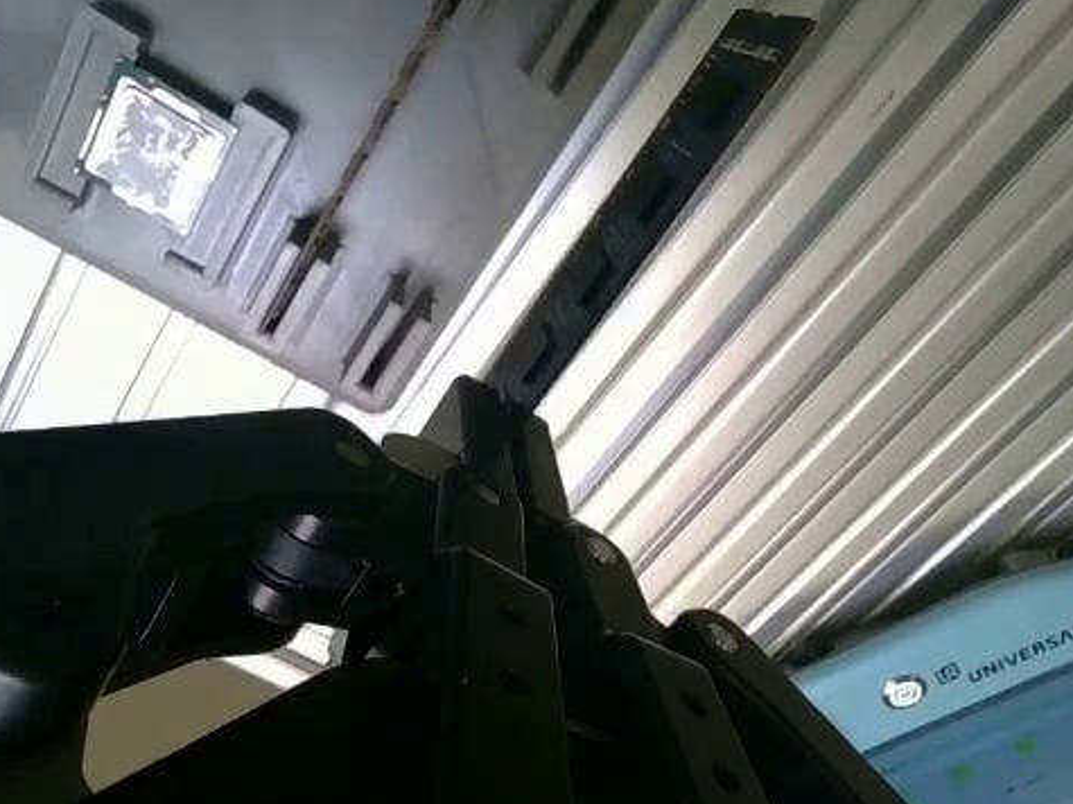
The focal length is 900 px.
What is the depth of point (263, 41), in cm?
25.8
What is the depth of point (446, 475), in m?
0.118
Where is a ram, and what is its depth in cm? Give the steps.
Pixel: (638, 213)
Endpoints: (505, 391), (776, 16)
Size in pixels = sqrt((776 - 505)^2 + (391 - 16)^2) = 463 px
Physical size: about 7.2 cm
Depth = focal length * physical size / size in pixels = 900 * 7.2 / 463 = 14.0 cm
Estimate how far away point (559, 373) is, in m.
0.148
